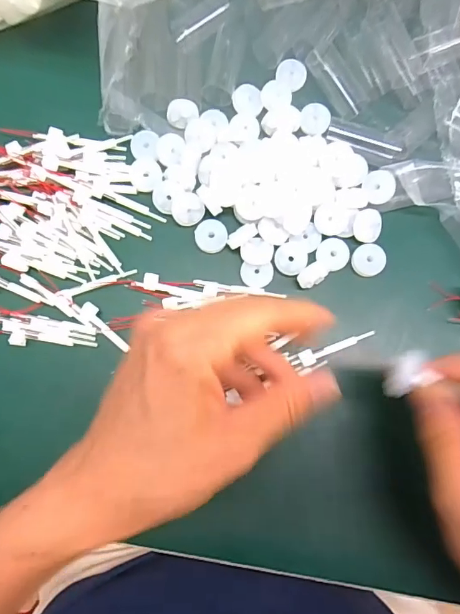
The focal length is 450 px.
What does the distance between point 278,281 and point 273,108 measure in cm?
11.7

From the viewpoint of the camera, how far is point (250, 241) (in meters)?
0.287

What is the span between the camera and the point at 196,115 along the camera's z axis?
0.299m

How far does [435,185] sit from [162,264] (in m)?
0.182

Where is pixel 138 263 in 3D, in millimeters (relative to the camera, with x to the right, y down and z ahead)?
(-59, -28, 294)

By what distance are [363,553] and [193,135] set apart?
293 millimetres

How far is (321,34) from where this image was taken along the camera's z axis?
12.33 inches

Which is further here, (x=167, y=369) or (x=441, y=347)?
(x=441, y=347)

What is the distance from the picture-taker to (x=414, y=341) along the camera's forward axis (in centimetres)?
29.1

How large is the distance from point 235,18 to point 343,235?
0.543 feet

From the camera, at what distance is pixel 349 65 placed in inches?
12.26

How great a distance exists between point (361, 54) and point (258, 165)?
0.360 ft

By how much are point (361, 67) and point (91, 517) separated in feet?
1.033

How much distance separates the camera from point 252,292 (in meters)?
0.291

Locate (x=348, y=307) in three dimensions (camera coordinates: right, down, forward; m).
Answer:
(0.076, 0.000, 0.293)

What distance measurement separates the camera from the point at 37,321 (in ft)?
0.927

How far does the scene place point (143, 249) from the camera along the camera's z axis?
0.295 metres

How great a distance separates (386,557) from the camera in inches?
11.25

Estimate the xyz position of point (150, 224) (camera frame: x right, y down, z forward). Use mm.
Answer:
(-52, -54, 298)

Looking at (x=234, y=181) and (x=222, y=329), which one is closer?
(x=222, y=329)

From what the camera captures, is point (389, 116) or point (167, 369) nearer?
point (167, 369)
